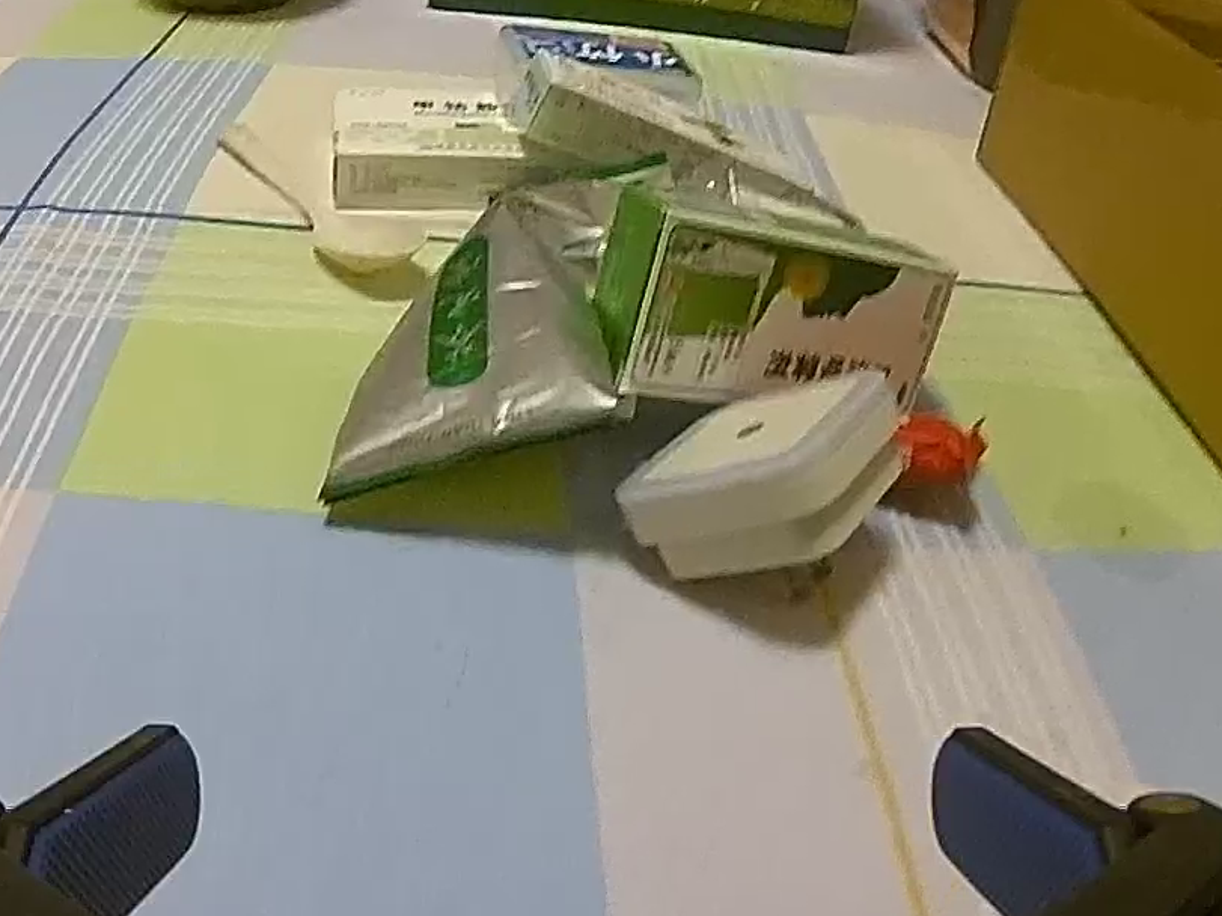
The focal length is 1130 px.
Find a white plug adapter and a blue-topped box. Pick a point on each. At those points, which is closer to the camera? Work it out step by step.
White plug adapter: at (764, 479), depth ≈ 26.6 cm
Blue-topped box: at (595, 48), depth ≈ 46.8 cm
Compare the depths: 26.6 < 46.8
Closer: white plug adapter
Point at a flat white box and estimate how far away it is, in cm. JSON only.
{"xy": [425, 148], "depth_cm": 44.2}
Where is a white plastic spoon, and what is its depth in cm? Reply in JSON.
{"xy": [350, 238], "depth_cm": 42.6}
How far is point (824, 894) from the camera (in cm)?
23.1
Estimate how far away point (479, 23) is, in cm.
64.1
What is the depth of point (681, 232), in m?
0.31
